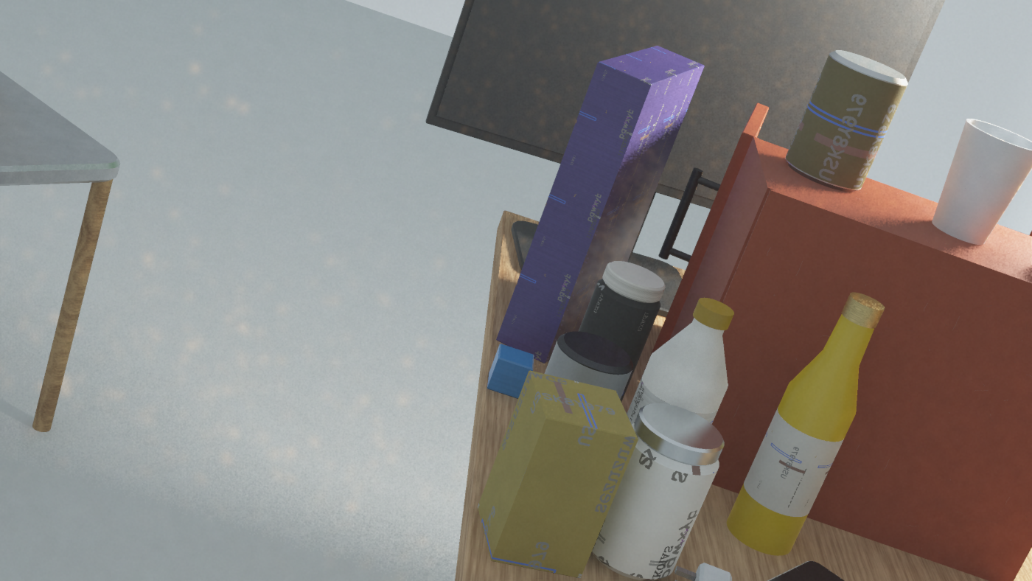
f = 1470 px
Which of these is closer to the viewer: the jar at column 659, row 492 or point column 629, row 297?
The jar at column 659, row 492.
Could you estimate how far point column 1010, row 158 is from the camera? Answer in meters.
1.26 metres.
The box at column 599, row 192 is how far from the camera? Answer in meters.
1.39 metres.
